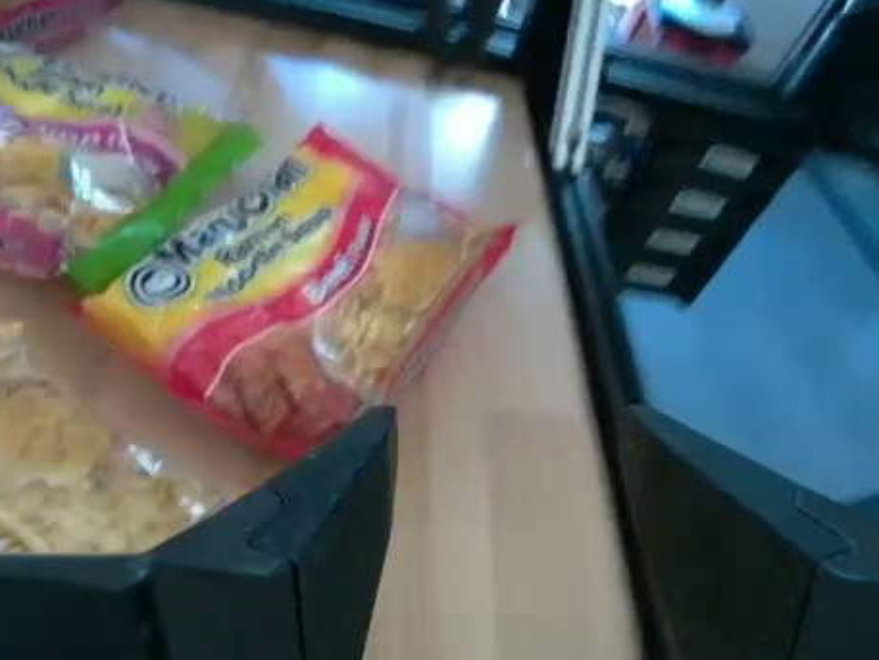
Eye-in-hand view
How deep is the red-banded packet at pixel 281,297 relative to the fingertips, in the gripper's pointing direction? 12.3 centimetres
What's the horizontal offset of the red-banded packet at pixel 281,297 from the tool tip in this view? 7.3 centimetres left
